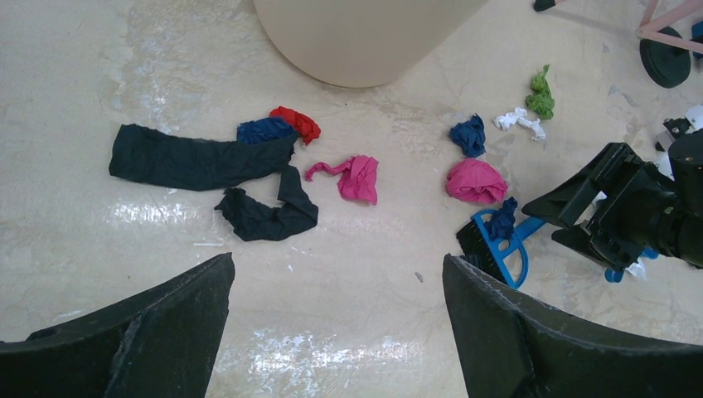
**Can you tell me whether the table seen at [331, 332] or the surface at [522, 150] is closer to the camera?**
The table seen at [331, 332]

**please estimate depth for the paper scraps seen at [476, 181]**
41.0cm

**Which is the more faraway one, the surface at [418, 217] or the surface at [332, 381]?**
The surface at [418, 217]

